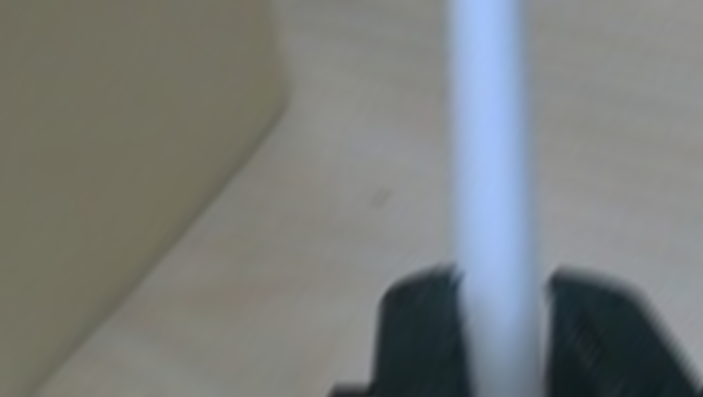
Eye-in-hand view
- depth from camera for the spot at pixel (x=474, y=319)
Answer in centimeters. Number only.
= 10.6
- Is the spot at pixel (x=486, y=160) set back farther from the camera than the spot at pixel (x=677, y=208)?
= nope
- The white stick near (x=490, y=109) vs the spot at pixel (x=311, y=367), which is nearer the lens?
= white stick near (x=490, y=109)
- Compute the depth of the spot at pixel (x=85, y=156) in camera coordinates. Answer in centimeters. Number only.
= 19.1
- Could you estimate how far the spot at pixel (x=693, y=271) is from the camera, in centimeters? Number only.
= 20.1
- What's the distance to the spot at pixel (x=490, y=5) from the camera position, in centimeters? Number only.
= 14.4
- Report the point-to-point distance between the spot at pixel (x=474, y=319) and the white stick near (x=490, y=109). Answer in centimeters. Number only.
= 3.7
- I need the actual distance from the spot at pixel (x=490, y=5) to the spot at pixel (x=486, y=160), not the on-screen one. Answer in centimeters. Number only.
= 3.4
